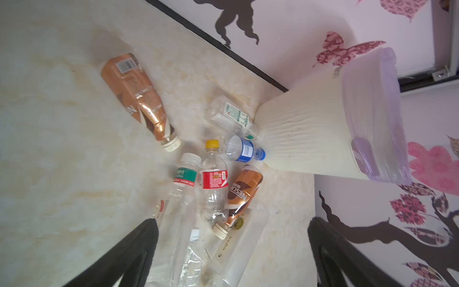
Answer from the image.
Prompt: On the screen, to get to the white-green label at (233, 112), which vertical direction does the bottle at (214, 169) need to take?
Response: up

Prompt: Does shifting the gripper rightward move it away from the bottle?
Response: Yes.

